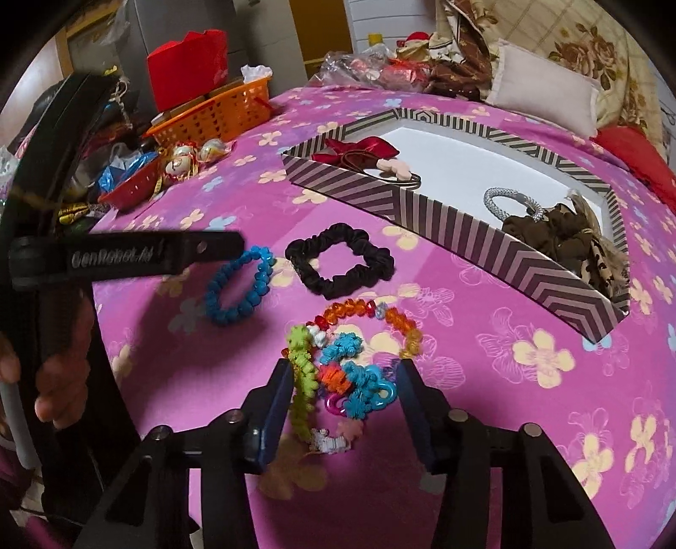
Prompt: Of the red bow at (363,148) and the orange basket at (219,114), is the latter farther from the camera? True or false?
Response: True.

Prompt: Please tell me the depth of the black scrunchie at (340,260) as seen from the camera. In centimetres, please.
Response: 18.4 centimetres.

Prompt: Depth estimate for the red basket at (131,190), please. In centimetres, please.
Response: 32.6 centimetres.

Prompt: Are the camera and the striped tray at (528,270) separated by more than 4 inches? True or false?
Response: True.

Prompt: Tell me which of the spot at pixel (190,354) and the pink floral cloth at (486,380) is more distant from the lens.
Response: The spot at pixel (190,354).

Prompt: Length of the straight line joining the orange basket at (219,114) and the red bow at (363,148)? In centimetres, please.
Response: 39.7 centimetres.

